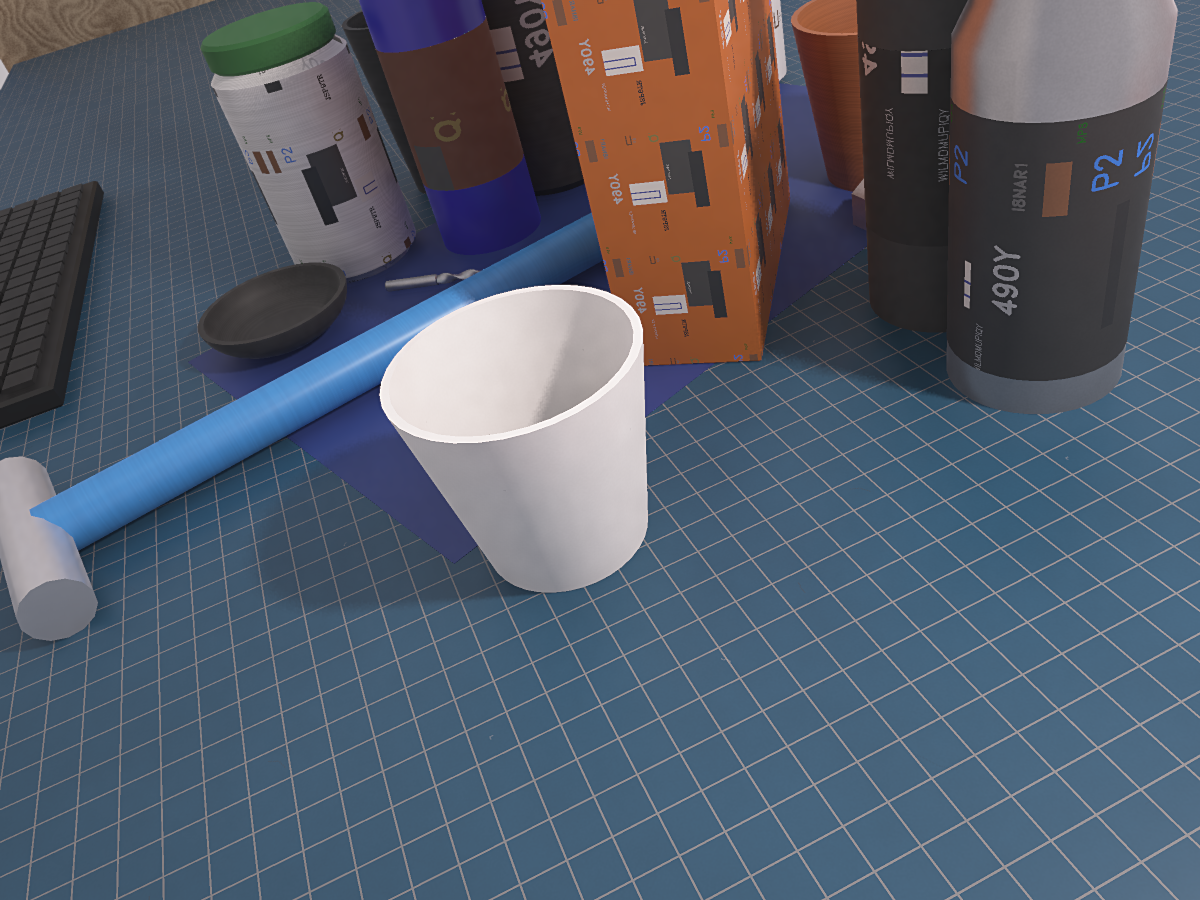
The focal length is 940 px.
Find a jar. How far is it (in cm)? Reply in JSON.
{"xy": [310, 138], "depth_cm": 49.3}
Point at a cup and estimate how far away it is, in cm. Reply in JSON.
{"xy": [550, 472], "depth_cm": 27.9}
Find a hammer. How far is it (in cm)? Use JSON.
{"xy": [223, 442], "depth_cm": 41.1}
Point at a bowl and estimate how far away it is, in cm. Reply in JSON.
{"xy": [275, 311], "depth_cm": 53.1}
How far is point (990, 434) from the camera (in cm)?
33.8
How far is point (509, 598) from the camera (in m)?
0.327
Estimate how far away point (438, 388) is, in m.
0.328
